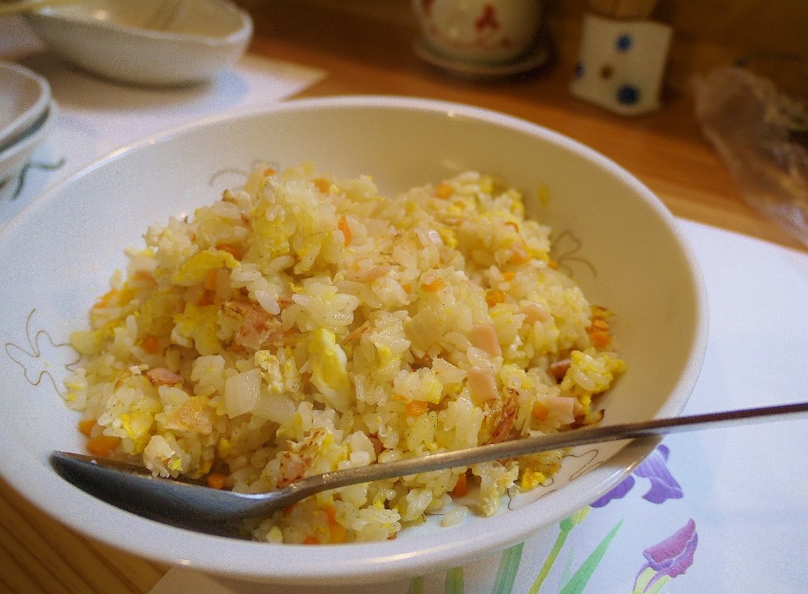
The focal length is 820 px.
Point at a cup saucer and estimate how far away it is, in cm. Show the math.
Pixel: (484, 68)
Endpoints: (416, 54), (545, 63)
Apparent size = sqrt((545 - 416)^2 + (63 - 54)^2) = 129 px
True size: about 9.6 cm
Depth = focal length * true size / apparent size = 820 * 9.6 / 129 = 61.0 cm
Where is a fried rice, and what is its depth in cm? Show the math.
Pixel: (343, 347)
Endpoints: (80, 363), (610, 339)
Apparent size = sqrt((610 - 80)^2 + (363 - 339)^2) = 531 px
True size: about 20.4 cm
Depth = focal length * true size / apparent size = 820 * 20.4 / 531 = 31.5 cm
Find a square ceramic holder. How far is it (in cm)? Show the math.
Pixel: (621, 64)
Endpoints: (607, 108), (636, 20)
Apparent size = sqrt((636 - 607)^2 + (108 - 20)^2) = 93 px
True size: about 6.4 cm
Depth = focal length * true size / apparent size = 820 * 6.4 / 93 = 56.4 cm
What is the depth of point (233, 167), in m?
0.395
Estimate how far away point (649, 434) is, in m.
0.269
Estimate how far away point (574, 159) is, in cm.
37.9
